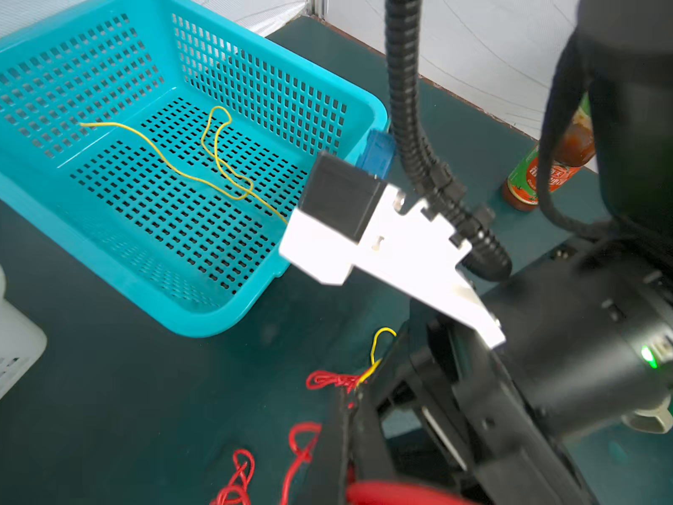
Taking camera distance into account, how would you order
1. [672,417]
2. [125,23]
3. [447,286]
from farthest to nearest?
[125,23]
[672,417]
[447,286]

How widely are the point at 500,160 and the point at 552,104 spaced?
0.375 meters

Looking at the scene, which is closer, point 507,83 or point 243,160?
point 243,160

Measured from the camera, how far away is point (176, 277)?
273 millimetres

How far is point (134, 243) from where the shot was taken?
0.974 feet

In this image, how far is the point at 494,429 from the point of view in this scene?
0.076 metres

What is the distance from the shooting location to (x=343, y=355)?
27.9 centimetres

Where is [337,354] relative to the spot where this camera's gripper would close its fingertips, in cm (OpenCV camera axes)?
(-0.1, 4.5, 18.3)

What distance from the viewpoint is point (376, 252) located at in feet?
0.364

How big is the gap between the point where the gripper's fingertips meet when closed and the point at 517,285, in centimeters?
8.2

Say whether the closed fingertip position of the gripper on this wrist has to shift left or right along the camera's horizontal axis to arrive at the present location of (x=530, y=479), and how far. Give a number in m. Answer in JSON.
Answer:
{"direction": "right", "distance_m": 0.045}

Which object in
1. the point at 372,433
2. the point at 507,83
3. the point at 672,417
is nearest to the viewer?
the point at 372,433

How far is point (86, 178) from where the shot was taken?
13.21 inches

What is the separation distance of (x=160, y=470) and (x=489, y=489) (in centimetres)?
26.1

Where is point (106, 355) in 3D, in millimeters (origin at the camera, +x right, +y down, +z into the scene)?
(-206, 86, 265)

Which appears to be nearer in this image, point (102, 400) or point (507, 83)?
point (102, 400)

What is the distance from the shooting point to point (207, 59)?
353 millimetres

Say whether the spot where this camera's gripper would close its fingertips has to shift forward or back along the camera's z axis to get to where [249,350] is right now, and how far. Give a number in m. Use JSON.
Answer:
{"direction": "forward", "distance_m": 0.180}

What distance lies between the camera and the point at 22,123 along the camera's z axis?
29.8cm

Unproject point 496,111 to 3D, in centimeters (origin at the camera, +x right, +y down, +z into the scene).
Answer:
(28.7, -23.6, 48.9)

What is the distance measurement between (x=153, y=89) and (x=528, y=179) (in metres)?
0.495

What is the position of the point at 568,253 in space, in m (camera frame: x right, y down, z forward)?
(0.091, 0.000, 0.108)

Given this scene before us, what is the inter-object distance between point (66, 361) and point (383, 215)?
1.033 ft

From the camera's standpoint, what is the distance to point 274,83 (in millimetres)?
324

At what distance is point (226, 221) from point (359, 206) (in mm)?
263

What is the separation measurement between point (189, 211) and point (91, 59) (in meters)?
0.193

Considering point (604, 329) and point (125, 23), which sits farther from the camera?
point (125, 23)
